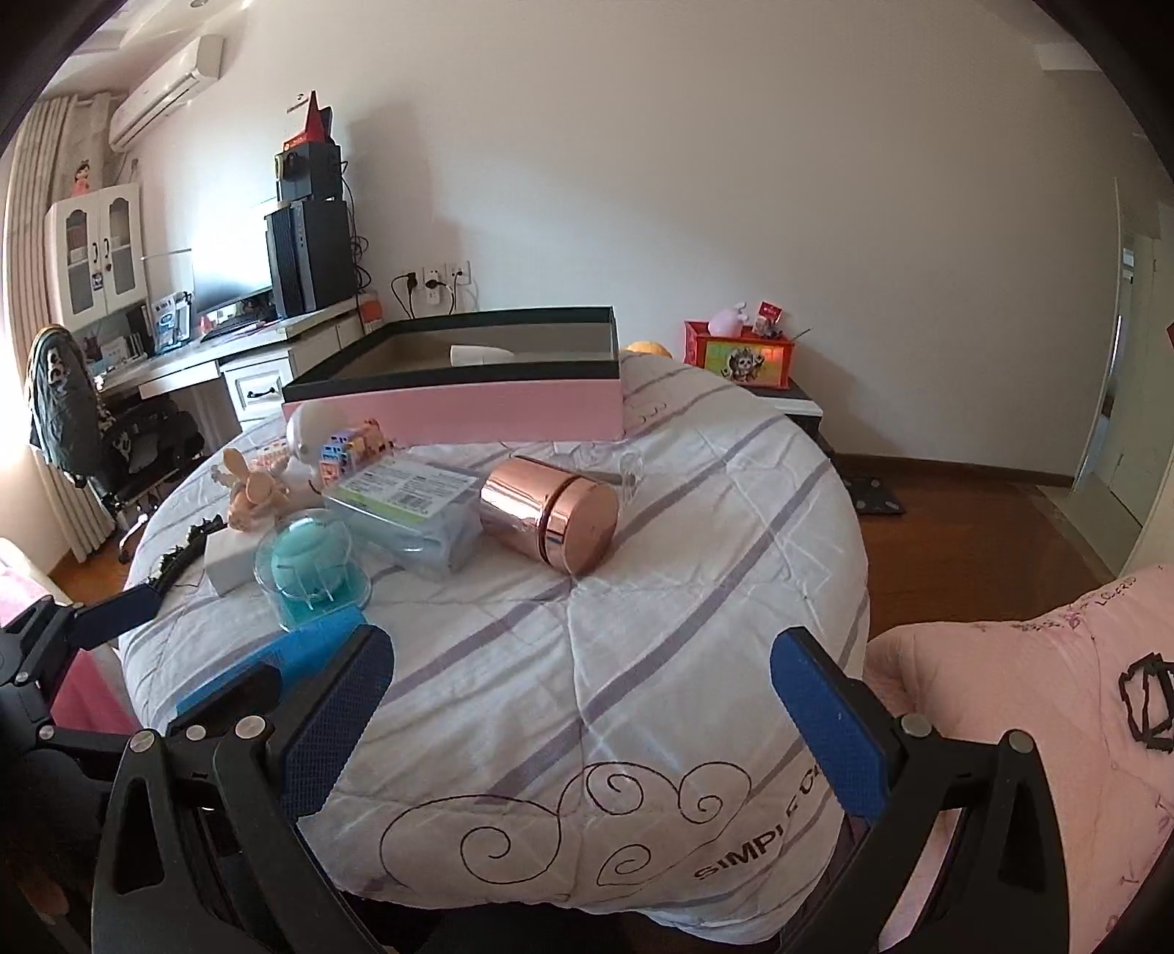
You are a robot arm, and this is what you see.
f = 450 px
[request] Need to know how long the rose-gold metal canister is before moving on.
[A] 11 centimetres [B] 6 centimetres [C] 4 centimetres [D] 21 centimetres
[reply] [B] 6 centimetres
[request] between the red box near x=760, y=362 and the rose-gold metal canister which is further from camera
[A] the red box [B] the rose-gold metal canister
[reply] [A] the red box
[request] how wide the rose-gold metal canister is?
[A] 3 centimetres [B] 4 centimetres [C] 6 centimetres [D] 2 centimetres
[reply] [B] 4 centimetres
